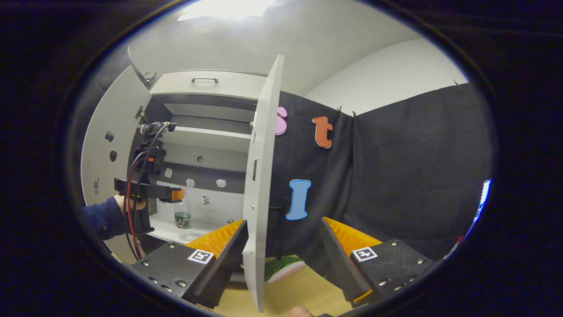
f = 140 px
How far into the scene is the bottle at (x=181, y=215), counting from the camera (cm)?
approximately 32.5 cm

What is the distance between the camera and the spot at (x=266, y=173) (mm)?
approximately 196 mm

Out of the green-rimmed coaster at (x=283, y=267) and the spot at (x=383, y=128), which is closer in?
the green-rimmed coaster at (x=283, y=267)

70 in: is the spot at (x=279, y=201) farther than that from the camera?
no

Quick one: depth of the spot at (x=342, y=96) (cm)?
approximately 140.3 cm

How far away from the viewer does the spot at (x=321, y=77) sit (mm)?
approximately 1731 mm

